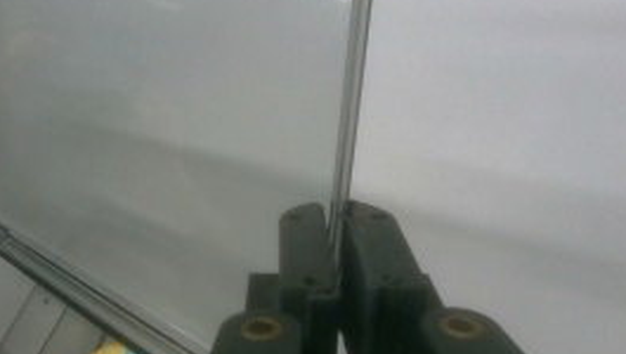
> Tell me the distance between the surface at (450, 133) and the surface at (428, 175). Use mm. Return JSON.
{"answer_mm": 18}
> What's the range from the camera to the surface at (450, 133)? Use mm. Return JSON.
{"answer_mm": 190}
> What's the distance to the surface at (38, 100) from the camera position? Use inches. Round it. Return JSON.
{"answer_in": 7}
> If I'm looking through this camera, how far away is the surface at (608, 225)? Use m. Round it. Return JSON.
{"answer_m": 0.15}
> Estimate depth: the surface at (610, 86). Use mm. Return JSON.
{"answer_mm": 174}
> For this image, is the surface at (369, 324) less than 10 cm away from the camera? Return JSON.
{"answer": true}
